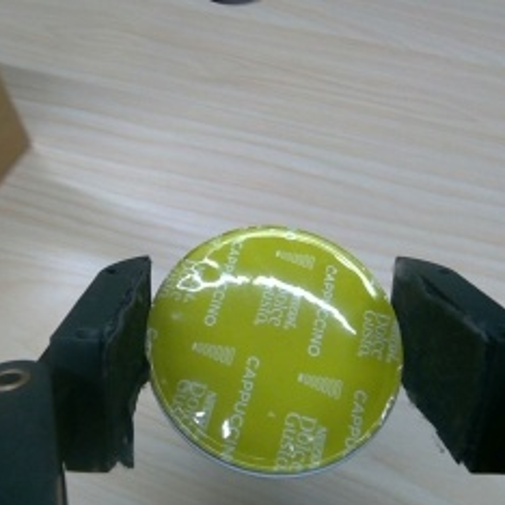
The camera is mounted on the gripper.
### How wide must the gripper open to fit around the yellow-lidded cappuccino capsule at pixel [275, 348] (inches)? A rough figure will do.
around 2 inches

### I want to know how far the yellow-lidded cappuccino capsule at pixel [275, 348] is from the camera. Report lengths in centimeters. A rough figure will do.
around 8 centimeters

